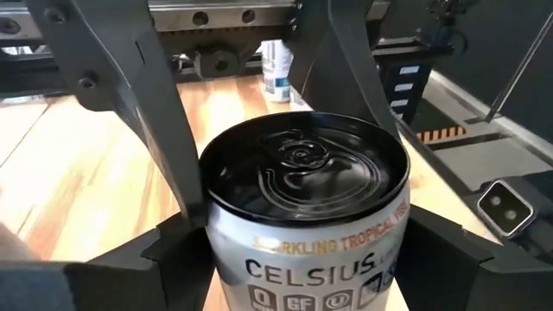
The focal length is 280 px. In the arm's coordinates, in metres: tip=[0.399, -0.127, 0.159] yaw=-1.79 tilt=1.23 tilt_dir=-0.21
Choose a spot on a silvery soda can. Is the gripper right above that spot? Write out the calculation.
Silvery soda can: at (275, 52)
Where the gripper would land: (304, 206)
Gap right in the image ≈ -0.019 m
Gap up in the image ≈ 0.379 m
Image right, in the arm's axes = (cos(yaw), sin(yaw)) = (cos(-1.79), sin(-1.79)) = (-0.217, -0.976)
Image up, in the arm's axes = (-sin(yaw), cos(yaw)) = (0.976, -0.217)
Move = gap right · image right + gap up · image up = -0.019 · (-0.217, -0.976) + 0.379 · (0.976, -0.217) = (0.374, -0.064) m
Goal = tip + move = (0.399, -0.127) + (0.374, -0.064) = (0.773, -0.191) m
Distance to move = √(0.374² + (-0.064)²) = 0.379 m
Lined up (within 0.02 m)? 0.379 ≥ 0.02, so no
